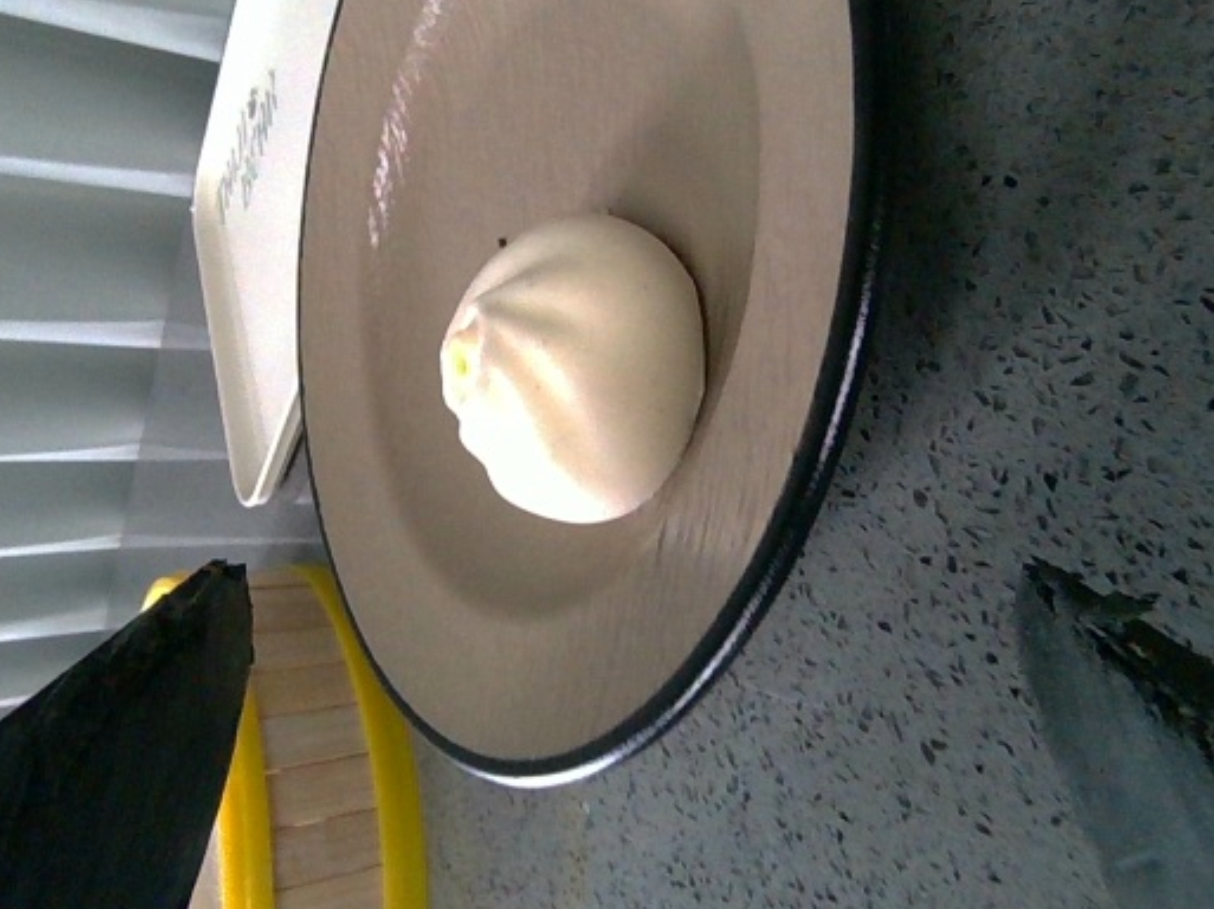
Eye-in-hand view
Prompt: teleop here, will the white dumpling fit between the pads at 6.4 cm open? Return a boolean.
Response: true

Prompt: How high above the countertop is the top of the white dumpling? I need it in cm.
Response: 6 cm

